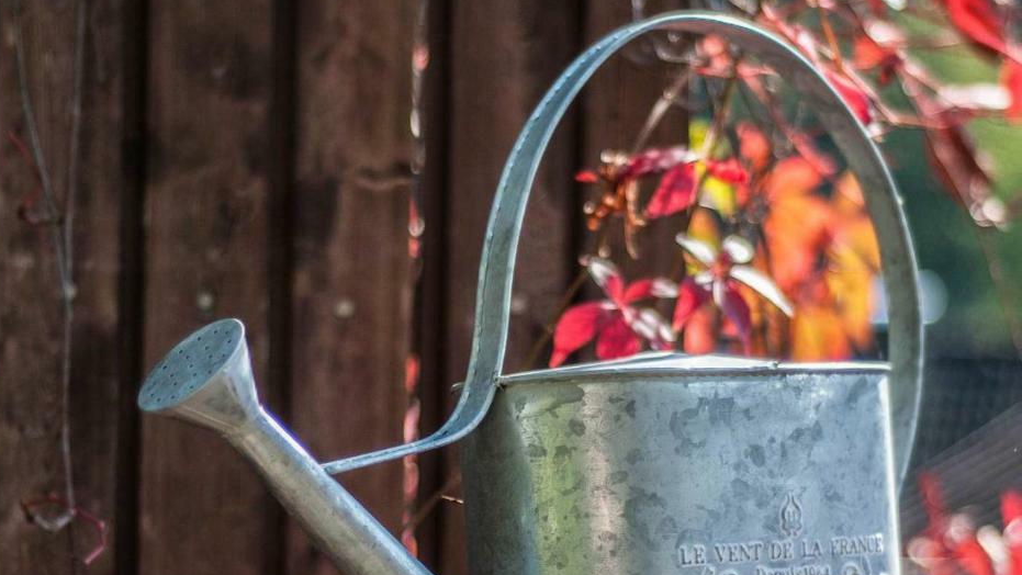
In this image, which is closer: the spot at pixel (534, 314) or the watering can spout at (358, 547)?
watering can spout at (358, 547)
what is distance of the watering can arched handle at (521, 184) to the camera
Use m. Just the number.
1.023
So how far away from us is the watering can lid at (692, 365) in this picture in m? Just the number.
1.018
